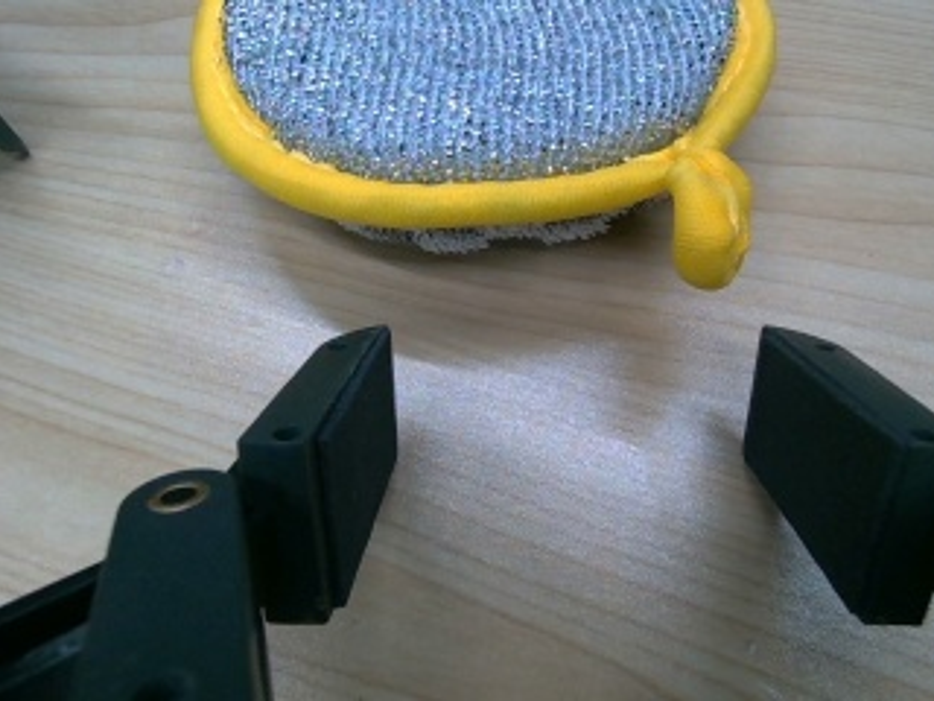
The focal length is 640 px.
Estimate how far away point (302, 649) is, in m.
0.095
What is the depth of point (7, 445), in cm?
11.0
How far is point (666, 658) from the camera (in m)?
0.093
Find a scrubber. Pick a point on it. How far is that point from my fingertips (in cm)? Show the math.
Where the fingertips would meet: pixel (571, 387), depth: about 11.2 cm
Scrubber: pixel (485, 74), depth: about 11.0 cm
Forward = object depth - fingertip depth = 11.0 - 11.2 = -0.2 cm
Right of the fingertips: about -1.5 cm
Down from the fingertips: about -5.4 cm
Distance = sqrt(forward^2 + right^2 + down^2) = sqrt((-0.2)^2 + (-1.5)^2 + (-5.4)^2) = 5.6 cm
